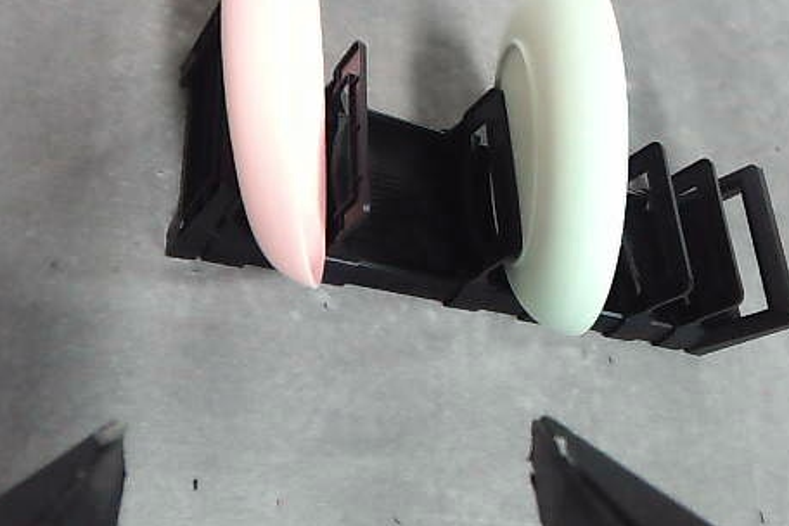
Query: Up or down from the gripper's aim in the wrist cam: how far to the pink plate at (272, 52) in mm?
Result: 41 mm up
Query: If the end effector travels 300 mm straight along where it's pointed, does it stop short of the pink plate?
Result: no
Query: Sideways distance, fingertips to the pink plate in mm?
Result: 22 mm to the left
